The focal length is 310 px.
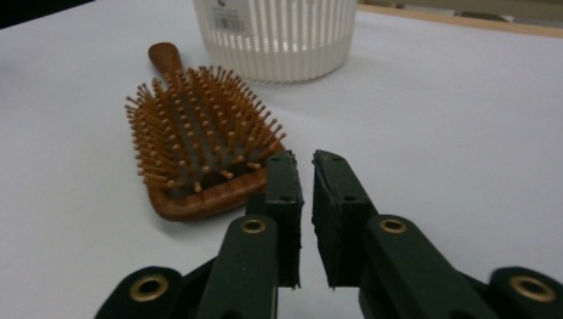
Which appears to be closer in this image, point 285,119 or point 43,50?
point 285,119

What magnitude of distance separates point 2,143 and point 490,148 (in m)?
0.35

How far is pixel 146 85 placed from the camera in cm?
28.9

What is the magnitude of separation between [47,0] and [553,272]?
1600mm

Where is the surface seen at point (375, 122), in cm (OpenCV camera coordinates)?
(6.8, -2.7, 22.6)

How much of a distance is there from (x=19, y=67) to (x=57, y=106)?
12.7 cm

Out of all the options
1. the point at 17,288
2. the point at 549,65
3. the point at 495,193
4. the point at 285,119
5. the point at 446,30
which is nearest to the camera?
the point at 17,288

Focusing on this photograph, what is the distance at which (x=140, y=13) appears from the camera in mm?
456

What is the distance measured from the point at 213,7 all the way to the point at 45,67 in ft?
0.73

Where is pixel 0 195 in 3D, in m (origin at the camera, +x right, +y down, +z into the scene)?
(-0.177, 0.023, 0.192)

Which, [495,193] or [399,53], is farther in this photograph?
[399,53]

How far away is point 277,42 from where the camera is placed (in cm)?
24.4

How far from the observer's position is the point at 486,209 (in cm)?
16.4

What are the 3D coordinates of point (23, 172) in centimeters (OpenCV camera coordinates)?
(-17.5, 0.9, 20.6)

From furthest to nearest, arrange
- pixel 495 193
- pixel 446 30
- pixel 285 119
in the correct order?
pixel 446 30 > pixel 285 119 > pixel 495 193

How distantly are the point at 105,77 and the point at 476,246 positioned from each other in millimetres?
336

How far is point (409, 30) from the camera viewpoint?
350mm

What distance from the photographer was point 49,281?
0.15m

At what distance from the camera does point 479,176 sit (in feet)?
0.59

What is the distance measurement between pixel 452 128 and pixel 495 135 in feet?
0.09

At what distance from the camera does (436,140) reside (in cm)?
20.6

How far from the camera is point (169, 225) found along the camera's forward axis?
168 millimetres

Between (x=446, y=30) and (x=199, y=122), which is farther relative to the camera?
(x=446, y=30)
